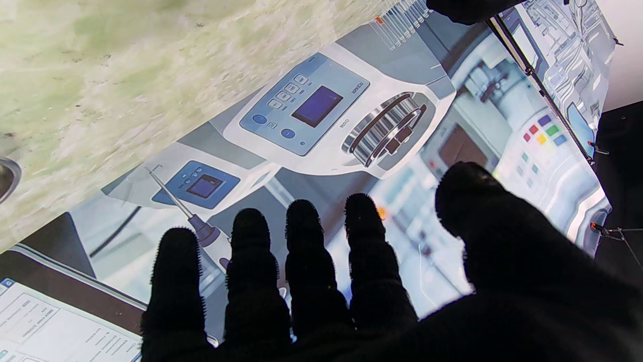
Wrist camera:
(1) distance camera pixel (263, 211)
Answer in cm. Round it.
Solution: 57 cm
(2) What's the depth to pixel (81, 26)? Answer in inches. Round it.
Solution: 7 in
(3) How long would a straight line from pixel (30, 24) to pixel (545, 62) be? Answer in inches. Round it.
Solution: 72 in
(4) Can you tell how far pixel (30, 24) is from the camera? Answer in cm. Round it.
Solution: 15 cm
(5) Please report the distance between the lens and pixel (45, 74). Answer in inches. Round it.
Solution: 7 in
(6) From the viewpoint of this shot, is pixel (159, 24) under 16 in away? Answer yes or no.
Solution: Yes
